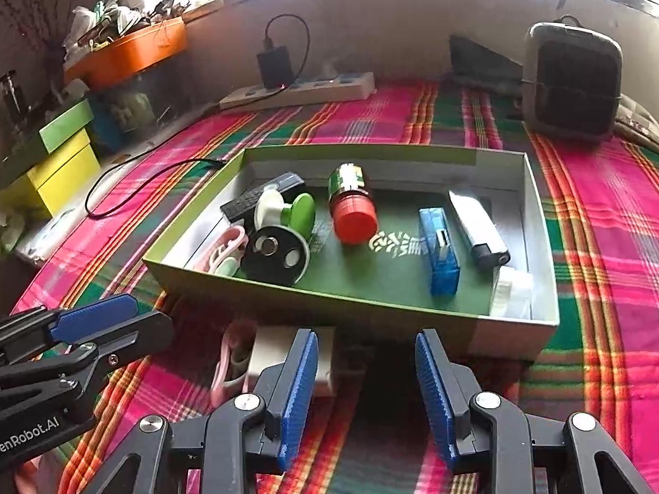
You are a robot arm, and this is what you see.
Suppose the lens faces north horizontally: is the silver lighter more to the east or west of the image centre? -> East.
To drag the grey heater toward the centre of the photo, which way should it be pulled, left or right? -> Left.
Between the grey heater and the image centre, which has the smaller pixel x-coordinate, the object or the centre? -> The centre.
If a laser pointer held at the red-capped bottle near (x=352, y=208) put its dot on the pink clip, in which direction across the image was it shining, right or left? -> Left.
Project the centers of the silver lighter and the white block near (x=273, y=352) onto the image's horizontal axis. Which end of the resulting interval, left or right, comes from the silver lighter? -> Right.
Compared with the white block near (x=273, y=352), does the red-capped bottle near (x=352, y=208) have more room between it and the photo's bottom edge? -> Yes.
